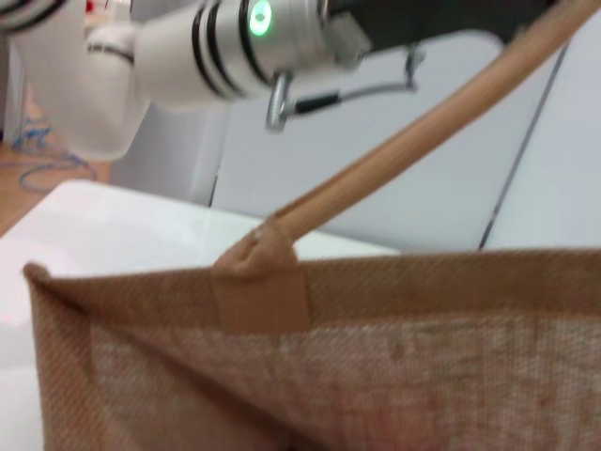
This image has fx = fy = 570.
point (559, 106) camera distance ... 774 mm
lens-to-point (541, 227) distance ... 761 mm
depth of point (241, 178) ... 840 mm
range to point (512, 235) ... 826 mm
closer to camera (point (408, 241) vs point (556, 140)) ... point (556, 140)
